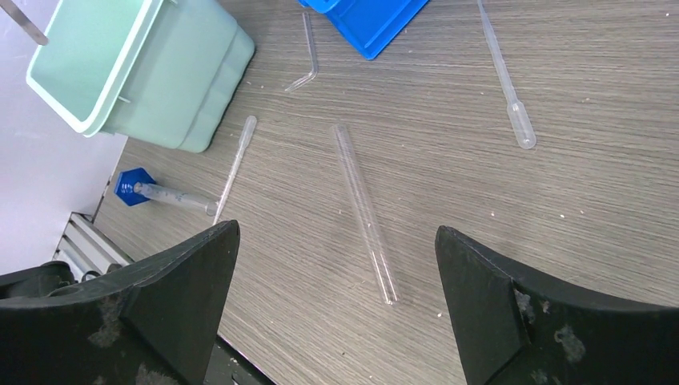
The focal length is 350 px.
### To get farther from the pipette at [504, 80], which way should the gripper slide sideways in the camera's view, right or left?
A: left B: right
A

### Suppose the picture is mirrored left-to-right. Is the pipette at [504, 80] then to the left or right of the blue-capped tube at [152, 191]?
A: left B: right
A

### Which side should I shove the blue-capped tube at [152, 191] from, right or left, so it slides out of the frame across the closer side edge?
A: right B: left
A

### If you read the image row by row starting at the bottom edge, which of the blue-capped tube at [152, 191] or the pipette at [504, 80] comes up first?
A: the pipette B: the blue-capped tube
B

